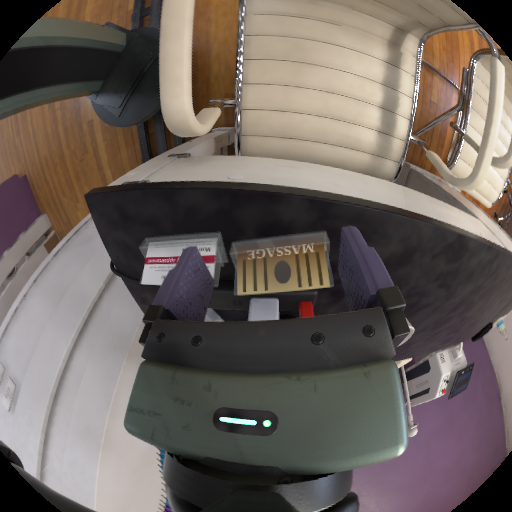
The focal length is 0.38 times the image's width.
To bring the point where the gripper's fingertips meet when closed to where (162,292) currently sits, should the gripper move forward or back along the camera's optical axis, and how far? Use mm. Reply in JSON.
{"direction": "back", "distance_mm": 33}

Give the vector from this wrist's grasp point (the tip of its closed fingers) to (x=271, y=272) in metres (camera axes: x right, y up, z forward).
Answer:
(0.005, -0.015, 0.056)

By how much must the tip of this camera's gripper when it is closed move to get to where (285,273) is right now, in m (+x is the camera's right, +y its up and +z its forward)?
(0.019, -0.015, 0.053)

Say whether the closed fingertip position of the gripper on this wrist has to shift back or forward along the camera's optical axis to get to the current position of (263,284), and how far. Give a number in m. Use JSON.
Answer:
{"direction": "forward", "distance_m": 0.054}

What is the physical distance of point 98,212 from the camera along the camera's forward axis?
0.18m

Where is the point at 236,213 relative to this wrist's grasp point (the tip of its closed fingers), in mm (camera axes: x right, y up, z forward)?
(-28, 42, 50)

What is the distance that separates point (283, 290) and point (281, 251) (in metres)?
0.04

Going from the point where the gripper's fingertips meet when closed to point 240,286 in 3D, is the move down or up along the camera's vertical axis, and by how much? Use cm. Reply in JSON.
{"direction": "down", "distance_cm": 2.9}

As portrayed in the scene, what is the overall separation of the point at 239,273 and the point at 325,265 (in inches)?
3.36

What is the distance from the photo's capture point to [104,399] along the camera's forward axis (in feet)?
0.83

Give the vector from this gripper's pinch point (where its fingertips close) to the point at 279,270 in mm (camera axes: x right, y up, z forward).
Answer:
(13, -13, 55)

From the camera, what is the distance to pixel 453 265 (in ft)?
0.65

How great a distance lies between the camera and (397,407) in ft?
0.10

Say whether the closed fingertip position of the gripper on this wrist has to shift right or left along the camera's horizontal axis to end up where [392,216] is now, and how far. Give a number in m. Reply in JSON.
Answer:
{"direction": "right", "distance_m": 0.133}

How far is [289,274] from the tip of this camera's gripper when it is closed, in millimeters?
58

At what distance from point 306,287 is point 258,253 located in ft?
0.19

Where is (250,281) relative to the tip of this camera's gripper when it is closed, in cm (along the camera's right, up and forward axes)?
(-1.5, -2.4, 5.7)

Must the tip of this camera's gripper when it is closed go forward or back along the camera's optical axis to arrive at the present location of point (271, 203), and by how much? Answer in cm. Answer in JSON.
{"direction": "forward", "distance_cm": 4.1}

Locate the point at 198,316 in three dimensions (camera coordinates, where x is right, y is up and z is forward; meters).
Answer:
(-0.037, -0.039, 0.118)

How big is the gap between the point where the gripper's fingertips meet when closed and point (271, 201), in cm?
6.4
